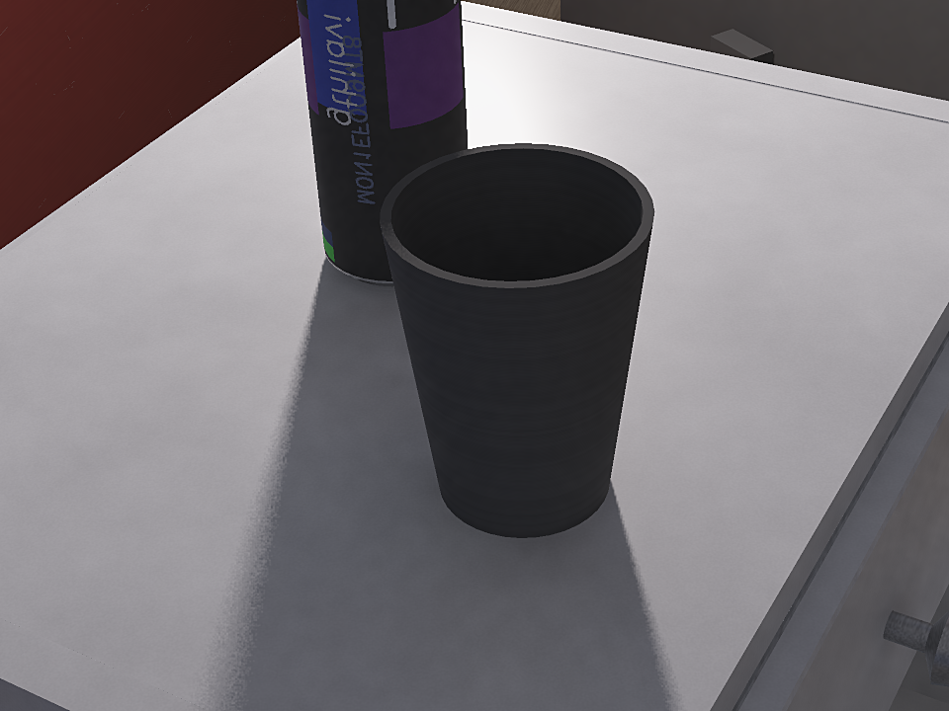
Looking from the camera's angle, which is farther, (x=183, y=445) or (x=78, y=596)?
(x=183, y=445)

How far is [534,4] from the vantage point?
14.193ft

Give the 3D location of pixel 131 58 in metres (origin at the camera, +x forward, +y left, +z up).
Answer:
(1.765, 0.364, 0.315)

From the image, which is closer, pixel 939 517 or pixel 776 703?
pixel 776 703

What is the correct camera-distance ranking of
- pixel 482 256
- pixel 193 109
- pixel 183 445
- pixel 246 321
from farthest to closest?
1. pixel 193 109
2. pixel 246 321
3. pixel 183 445
4. pixel 482 256

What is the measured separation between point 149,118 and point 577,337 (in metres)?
1.474

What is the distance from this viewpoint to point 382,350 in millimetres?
549

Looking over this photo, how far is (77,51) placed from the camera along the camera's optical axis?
164.8 cm

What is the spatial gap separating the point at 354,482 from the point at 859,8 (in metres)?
0.968

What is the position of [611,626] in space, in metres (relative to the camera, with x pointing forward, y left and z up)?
(0.444, -0.037, -0.073)

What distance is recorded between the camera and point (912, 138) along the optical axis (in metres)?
0.647

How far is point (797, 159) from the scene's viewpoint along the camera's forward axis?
638 millimetres

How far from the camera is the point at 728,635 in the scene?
44.0 centimetres

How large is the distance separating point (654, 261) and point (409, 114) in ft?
0.353

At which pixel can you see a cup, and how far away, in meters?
(524, 344), 0.422 meters

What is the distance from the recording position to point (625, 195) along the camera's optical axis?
0.451m

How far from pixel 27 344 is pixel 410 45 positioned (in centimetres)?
16.5

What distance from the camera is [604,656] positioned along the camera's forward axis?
43.6 centimetres
